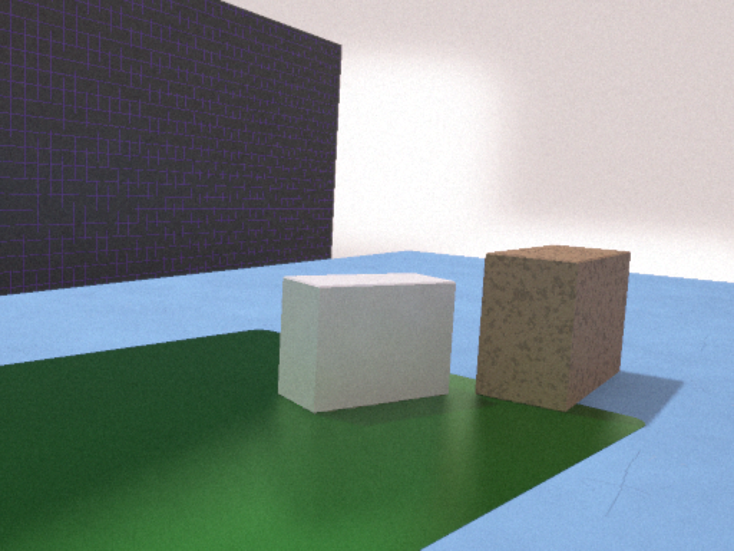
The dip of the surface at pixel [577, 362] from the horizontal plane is 90 degrees.
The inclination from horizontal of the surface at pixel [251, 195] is 90 degrees.
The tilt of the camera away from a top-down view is 83 degrees.
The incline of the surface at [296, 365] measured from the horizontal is 90 degrees.
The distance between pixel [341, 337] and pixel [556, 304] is 0.10 m.
